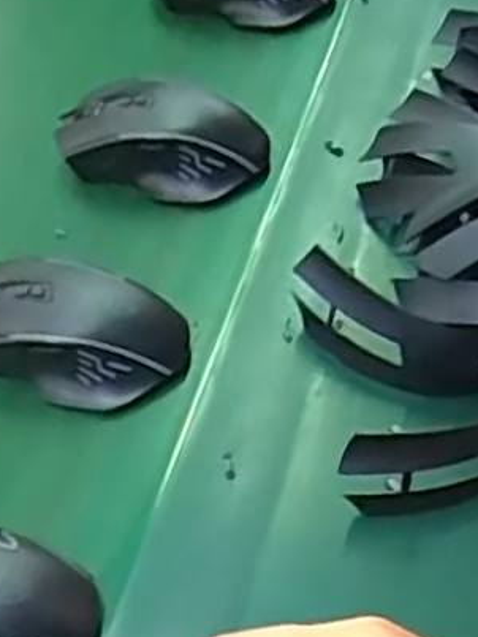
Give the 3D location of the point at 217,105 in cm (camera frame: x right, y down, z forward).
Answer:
(-1.1, -11.6, 58.6)

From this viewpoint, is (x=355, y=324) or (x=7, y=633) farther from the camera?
(x=355, y=324)

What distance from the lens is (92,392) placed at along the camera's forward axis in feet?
1.66

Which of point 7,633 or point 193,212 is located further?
point 193,212

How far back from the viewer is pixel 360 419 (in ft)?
1.60

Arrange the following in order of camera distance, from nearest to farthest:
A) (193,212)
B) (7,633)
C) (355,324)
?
(7,633) < (355,324) < (193,212)

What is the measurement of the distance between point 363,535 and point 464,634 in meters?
0.06

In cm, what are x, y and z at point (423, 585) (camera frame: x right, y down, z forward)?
(8.1, 11.8, 44.1)

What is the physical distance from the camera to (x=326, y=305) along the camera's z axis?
1.604 feet

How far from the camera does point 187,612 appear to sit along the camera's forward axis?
1.436 feet

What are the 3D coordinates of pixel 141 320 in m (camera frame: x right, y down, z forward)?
(-0.046, 0.002, 0.505)

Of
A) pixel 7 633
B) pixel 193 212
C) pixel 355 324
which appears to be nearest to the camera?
pixel 7 633

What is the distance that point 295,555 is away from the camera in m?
0.45

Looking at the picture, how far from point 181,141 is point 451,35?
0.17m

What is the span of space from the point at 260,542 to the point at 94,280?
0.15 metres

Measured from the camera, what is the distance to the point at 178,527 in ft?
1.50

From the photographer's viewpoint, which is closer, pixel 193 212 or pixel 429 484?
pixel 429 484

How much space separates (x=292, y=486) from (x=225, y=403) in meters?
0.05

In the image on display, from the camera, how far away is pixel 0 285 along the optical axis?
51.7cm

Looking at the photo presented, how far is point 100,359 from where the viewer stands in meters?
0.50

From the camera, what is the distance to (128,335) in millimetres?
498

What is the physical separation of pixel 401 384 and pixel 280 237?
4.37 inches

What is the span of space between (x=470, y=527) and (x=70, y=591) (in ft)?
0.58
